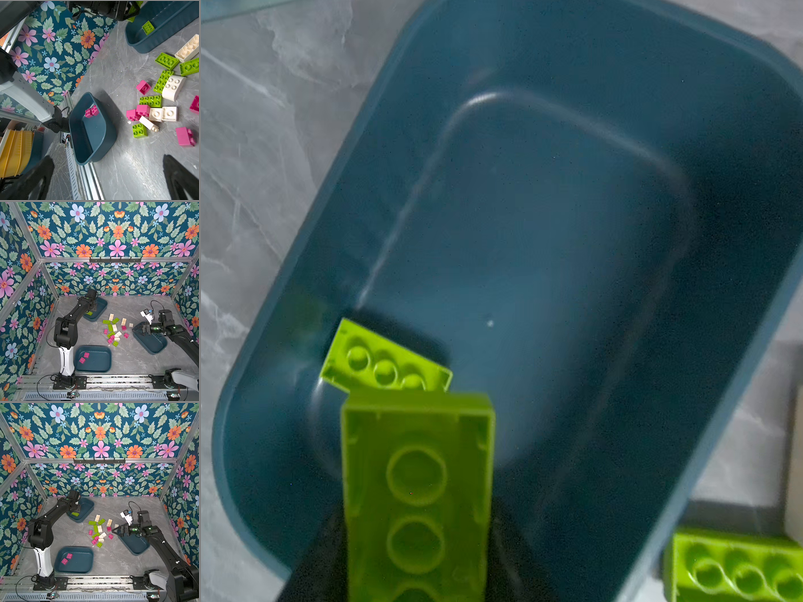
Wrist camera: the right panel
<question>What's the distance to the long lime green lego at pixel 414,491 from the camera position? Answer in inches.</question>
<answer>3.0 inches</answer>
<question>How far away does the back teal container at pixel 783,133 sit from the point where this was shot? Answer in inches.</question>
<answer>6.4 inches</answer>
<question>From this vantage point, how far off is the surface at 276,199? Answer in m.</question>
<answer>0.206 meters</answer>
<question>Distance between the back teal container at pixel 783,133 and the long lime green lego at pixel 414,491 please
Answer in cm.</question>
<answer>17.0 centimeters</answer>
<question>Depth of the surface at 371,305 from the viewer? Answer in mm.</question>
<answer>198 millimeters</answer>
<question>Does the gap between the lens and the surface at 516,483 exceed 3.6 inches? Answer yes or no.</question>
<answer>Yes</answer>
